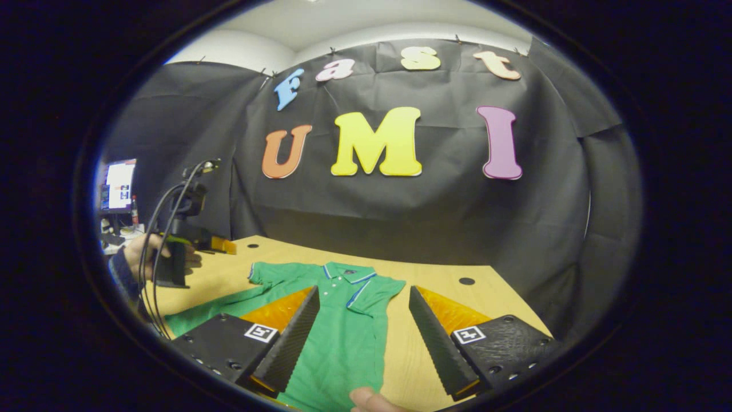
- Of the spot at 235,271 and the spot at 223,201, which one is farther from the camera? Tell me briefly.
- The spot at 223,201 lies farther out.
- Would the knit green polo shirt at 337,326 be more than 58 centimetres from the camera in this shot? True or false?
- False.
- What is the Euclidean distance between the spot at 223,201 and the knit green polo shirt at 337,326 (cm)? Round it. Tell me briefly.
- Estimated: 98 centimetres.
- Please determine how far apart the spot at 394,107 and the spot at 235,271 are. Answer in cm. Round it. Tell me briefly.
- About 91 centimetres, straight-line.
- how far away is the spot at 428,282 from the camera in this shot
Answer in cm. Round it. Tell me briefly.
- Roughly 49 centimetres from the viewpoint.
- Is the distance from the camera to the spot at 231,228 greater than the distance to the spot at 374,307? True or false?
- True.
